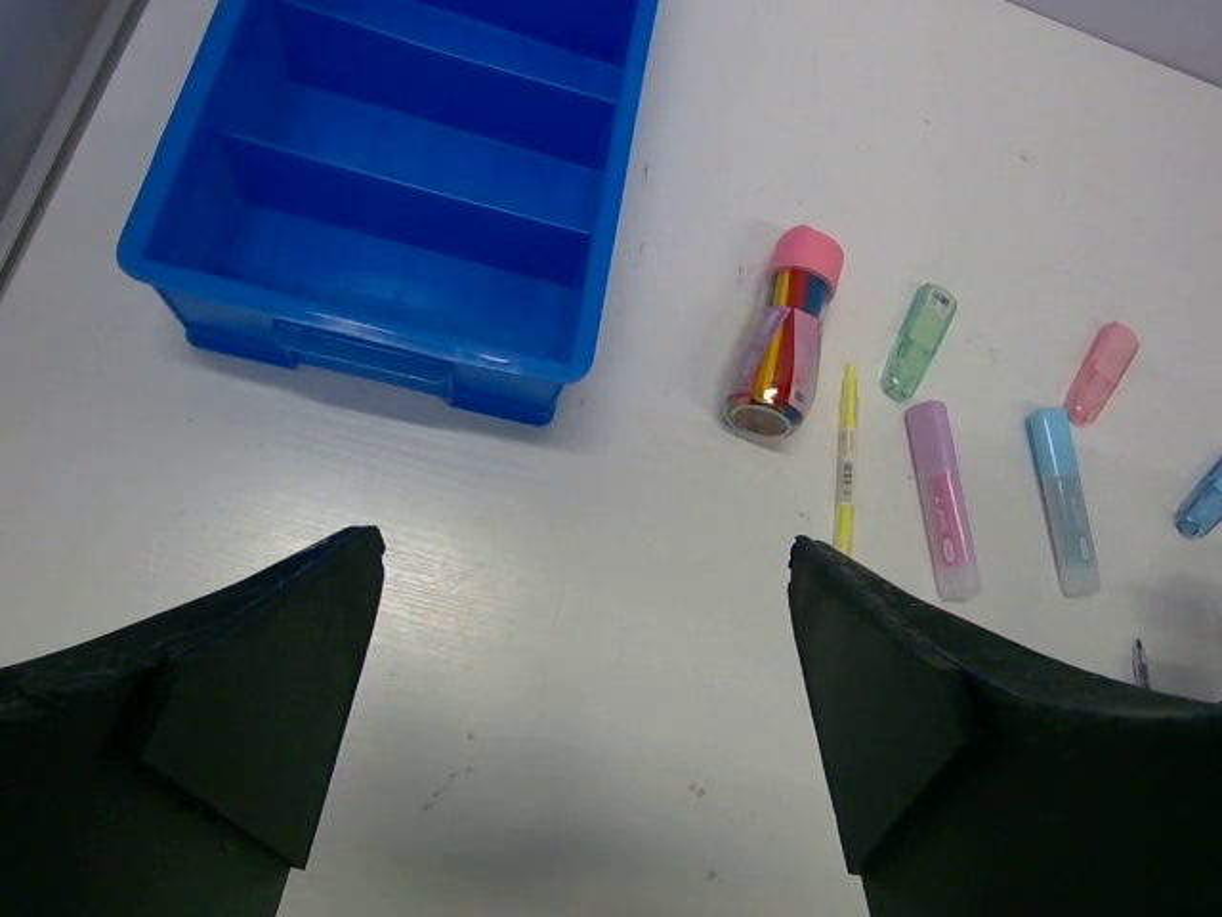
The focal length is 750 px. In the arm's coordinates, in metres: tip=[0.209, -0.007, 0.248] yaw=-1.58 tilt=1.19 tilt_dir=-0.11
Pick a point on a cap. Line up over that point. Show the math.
Cap: at (804, 249)
Going straight down, the gripper lands at: (481, 632)
Error right in the image ≈ 0.167 m
Error up in the image ≈ 0.218 m
Image right, in the arm's axes = (cos(yaw), sin(yaw)) = (cos(-1.58), sin(-1.58)) = (-0.009, -1.000)
Image up, in the arm's axes = (-sin(yaw), cos(yaw)) = (1.000, -0.009)
Move = error right × image right + error up × image up = 0.167 × (-0.009, -1.000) + 0.218 × (1.000, -0.009) = (0.216, -0.169) m
Target = tip + move = (0.209, -0.007) + (0.216, -0.169) = (0.425, -0.176) m
Length of the move = √(0.216² + (-0.169)²) = 0.274 m
Lined up before moving (within 0.02 m)? 0.274 ≥ 0.02, so no
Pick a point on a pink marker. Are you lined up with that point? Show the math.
Pink marker: at (936, 463)
Going straight down, the gripper lands at: (481, 632)
Error right in the image ≈ 0.259 m
Error up in the image ≈ 0.104 m
Image right, in the arm's axes = (cos(yaw), sin(yaw)) = (cos(-1.58), sin(-1.58)) = (-0.009, -1.000)
Image up, in the arm's axes = (-sin(yaw), cos(yaw)) = (1.000, -0.009)
Move = error right × image right + error up × image up = 0.259 × (-0.009, -1.000) + 0.104 × (1.000, -0.009) = (0.102, -0.260) m
Target = tip + move = (0.209, -0.007) + (0.102, -0.260) = (0.311, -0.267) m
Length of the move = √(0.102² + (-0.260)²) = 0.279 m
Lined up (within 0.02 m)? 0.279 ≥ 0.02, so no
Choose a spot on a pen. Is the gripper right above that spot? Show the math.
Pen: at (846, 453)
Going straight down, the gripper lands at: (481, 632)
Error right in the image ≈ 0.206 m
Error up in the image ≈ 0.109 m
Image right, in the arm's axes = (cos(yaw), sin(yaw)) = (cos(-1.58), sin(-1.58)) = (-0.009, -1.000)
Image up, in the arm's axes = (-sin(yaw), cos(yaw)) = (1.000, -0.009)
Move = error right × image right + error up × image up = 0.206 × (-0.009, -1.000) + 0.109 × (1.000, -0.009) = (0.107, -0.207) m
Target = tip + move = (0.209, -0.007) + (0.107, -0.207) = (0.316, -0.214) m
Length of the move = √(0.107² + (-0.207)²) = 0.233 m
Lined up (within 0.02 m)? 0.233 ≥ 0.02, so no
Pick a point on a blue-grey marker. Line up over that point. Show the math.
Blue-grey marker: at (1051, 430)
Going straight down, the gripper lands at: (481, 632)
Error right in the image ≈ 0.345 m
Error up in the image ≈ 0.132 m
Image right, in the arm's axes = (cos(yaw), sin(yaw)) = (cos(-1.58), sin(-1.58)) = (-0.009, -1.000)
Image up, in the arm's axes = (-sin(yaw), cos(yaw)) = (1.000, -0.009)
Move = error right × image right + error up × image up = 0.345 × (-0.009, -1.000) + 0.132 × (1.000, -0.009) = (0.129, -0.346) m
Target = tip + move = (0.209, -0.007) + (0.129, -0.346) = (0.338, -0.353) m
Length of the move = √(0.129² + (-0.346)²) = 0.369 m
Lined up before moving (within 0.02 m)? 0.369 ≥ 0.02, so no
